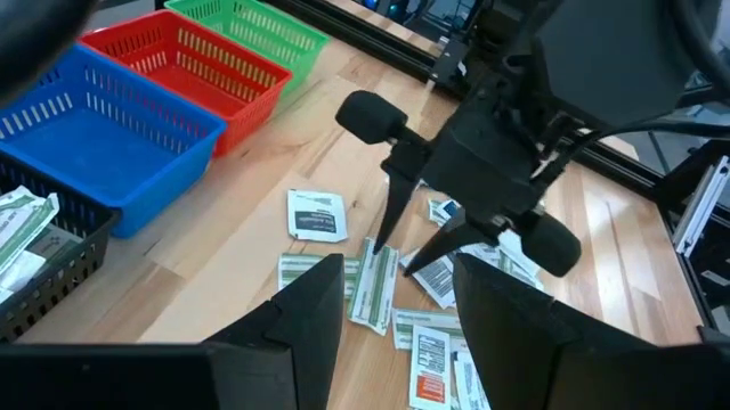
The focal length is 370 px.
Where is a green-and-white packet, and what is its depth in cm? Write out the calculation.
Location: (371, 301)
Edges: (356, 282), (393, 291)
Size in the image = sqrt((393 - 356)**2 + (291 - 282)**2) = 38 px
Real size ~ 3.3 cm
Distance = focal length * real size / size in the image = 370 * 3.3 / 38 = 32.1 cm
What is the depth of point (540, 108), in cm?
21.0
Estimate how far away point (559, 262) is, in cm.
23.6
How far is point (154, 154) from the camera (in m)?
0.320
